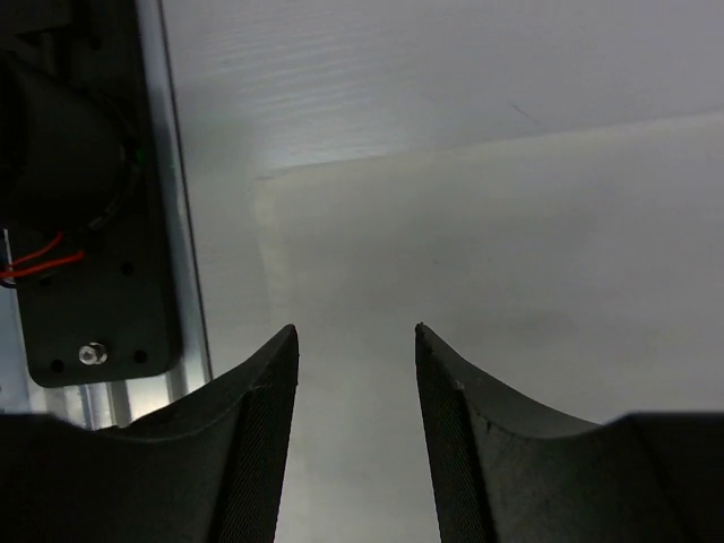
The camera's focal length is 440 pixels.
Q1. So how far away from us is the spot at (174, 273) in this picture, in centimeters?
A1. 21.7 cm

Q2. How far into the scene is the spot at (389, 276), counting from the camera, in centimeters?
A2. 20.7 cm

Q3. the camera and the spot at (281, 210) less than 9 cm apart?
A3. no

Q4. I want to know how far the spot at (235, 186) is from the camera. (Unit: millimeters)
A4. 211 mm

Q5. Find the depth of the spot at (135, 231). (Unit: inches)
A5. 8.0 in

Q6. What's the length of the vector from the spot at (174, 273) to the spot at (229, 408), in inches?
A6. 6.1 in

